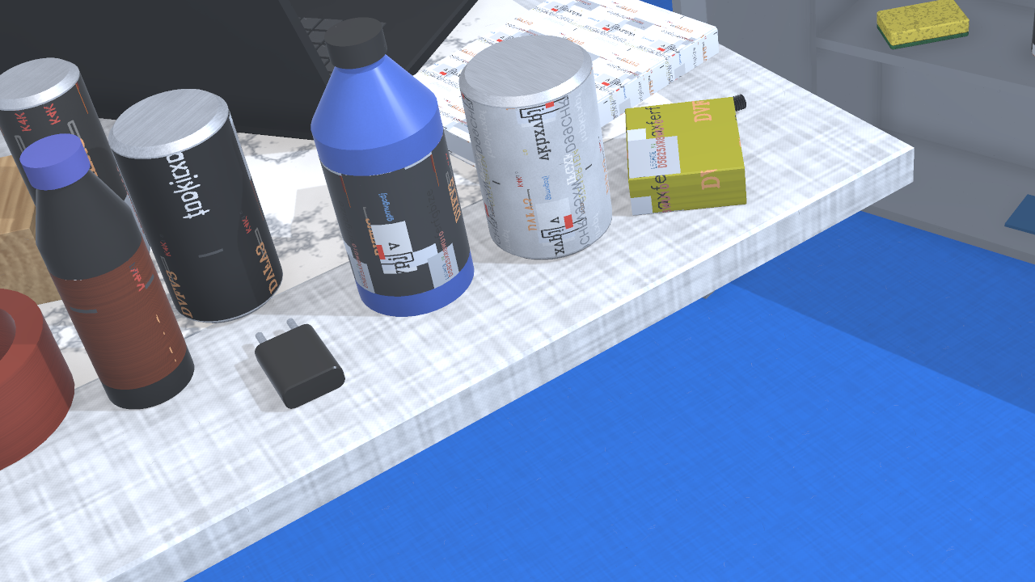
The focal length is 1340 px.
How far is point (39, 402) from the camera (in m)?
0.712
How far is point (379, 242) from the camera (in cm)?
72.5
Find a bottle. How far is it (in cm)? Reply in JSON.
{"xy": [390, 177], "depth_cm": 69.9}
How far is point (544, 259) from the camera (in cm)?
77.8
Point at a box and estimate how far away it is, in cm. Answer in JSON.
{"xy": [684, 157], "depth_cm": 79.0}
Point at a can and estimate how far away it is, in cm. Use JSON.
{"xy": [538, 145], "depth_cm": 72.5}
